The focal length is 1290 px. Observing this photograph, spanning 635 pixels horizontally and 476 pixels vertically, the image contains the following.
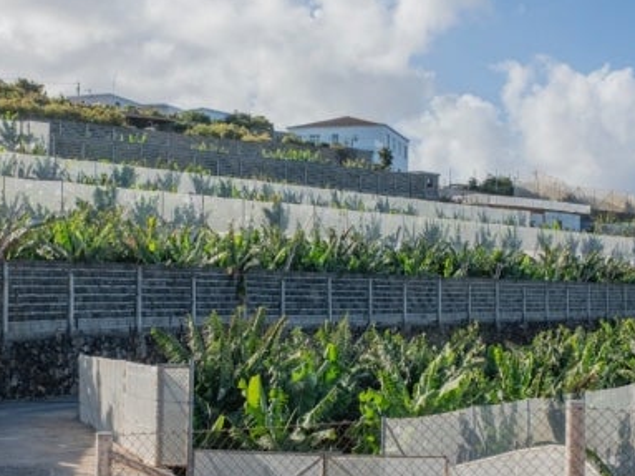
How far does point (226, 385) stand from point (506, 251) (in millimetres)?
33529

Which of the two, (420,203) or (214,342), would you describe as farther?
(420,203)

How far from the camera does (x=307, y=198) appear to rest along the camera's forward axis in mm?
52981

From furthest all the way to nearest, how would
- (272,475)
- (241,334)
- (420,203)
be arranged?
(420,203) > (241,334) > (272,475)

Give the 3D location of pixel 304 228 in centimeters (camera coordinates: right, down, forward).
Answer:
(-44, -33, 4311)

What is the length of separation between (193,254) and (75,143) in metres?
28.4

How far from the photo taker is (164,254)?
1201 inches

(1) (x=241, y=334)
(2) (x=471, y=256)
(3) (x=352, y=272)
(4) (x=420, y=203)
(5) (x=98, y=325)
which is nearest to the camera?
(1) (x=241, y=334)

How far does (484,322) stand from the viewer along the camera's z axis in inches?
1654

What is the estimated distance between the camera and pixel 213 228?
134 ft

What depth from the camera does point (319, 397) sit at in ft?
59.3

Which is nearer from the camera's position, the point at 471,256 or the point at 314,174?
the point at 471,256

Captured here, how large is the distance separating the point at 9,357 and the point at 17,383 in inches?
20.4

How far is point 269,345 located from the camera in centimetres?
1966

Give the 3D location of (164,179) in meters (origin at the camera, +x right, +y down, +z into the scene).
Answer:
(-5.74, -2.18, 48.55)

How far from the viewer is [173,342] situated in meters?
18.5

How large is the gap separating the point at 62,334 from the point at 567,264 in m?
29.6

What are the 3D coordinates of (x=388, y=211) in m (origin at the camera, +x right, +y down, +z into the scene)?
(2.91, -1.08, 53.05)

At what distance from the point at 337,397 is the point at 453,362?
14.3ft

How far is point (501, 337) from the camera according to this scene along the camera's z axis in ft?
140

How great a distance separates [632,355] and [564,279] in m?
21.7

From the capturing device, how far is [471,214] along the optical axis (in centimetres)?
6034

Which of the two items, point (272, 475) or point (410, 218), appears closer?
point (272, 475)
